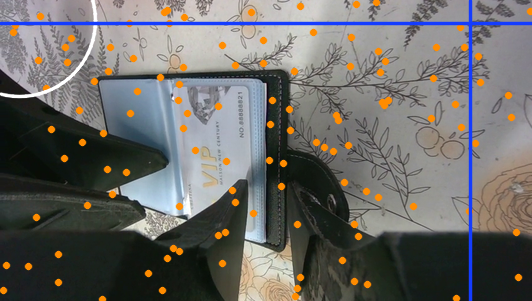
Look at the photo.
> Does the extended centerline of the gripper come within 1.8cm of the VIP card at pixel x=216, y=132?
No
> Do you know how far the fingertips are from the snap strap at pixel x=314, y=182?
Approx. 2.6cm
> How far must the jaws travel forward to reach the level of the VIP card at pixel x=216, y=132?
Approx. 3.0cm
